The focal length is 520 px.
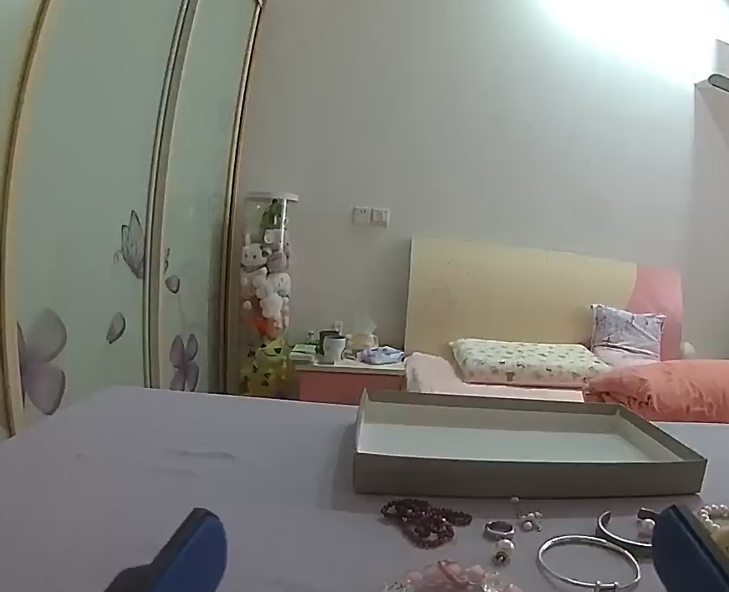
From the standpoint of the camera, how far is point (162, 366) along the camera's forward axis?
1.69 metres

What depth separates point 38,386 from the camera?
971 mm

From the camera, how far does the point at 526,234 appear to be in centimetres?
245.4

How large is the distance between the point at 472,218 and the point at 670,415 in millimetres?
1465

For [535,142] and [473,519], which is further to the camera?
[535,142]

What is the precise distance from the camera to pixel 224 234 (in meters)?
2.39

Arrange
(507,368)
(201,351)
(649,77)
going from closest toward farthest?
(507,368) → (201,351) → (649,77)

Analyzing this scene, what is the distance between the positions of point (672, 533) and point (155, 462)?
43.4 centimetres

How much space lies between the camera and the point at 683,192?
242.6 centimetres

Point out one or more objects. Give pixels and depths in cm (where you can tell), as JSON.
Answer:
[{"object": "silver bangle", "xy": [588, 564]}, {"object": "empty grey tray", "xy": [527, 473], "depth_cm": 38.0}, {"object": "dark red bead string", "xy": [425, 521]}, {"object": "open silver cuff", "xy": [624, 523], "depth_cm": 33.5}]

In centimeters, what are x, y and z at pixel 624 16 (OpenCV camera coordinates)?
(139.8, -168.8, 237.7)

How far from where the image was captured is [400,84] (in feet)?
7.96

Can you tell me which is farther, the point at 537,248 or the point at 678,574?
the point at 537,248

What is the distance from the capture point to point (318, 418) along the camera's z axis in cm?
57.6

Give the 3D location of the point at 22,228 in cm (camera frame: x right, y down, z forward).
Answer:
(-72.3, -16.7, 90.3)

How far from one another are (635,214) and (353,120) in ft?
5.04

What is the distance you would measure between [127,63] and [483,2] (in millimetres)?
1935

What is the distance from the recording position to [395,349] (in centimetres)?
234.5
